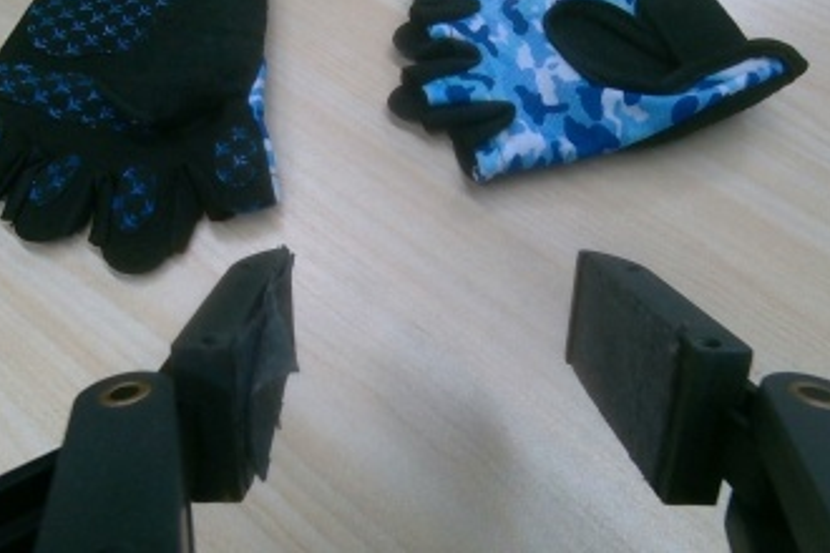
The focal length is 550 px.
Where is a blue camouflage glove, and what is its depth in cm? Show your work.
Location: (592, 64)
Endpoints: (403, 76), (802, 68)
Size in the image = √((802 - 403)² + (76 - 68)²) = 399 px
Actual size ≈ 12.1 cm
Depth = focal length × actual size / size in the image = 550 × 12.1 / 399 = 16.7 cm
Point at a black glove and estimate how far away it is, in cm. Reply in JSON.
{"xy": [119, 89], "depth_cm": 16.7}
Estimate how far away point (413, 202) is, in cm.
16.4
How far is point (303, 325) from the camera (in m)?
0.14
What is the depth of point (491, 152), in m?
0.16
